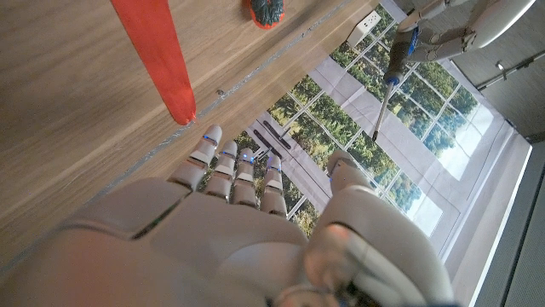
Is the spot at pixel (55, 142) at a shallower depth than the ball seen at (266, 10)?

yep

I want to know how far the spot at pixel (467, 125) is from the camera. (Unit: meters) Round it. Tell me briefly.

I'd say 0.81 m.

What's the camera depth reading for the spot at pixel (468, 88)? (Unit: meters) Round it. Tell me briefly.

Roughly 0.87 m from the viewpoint.

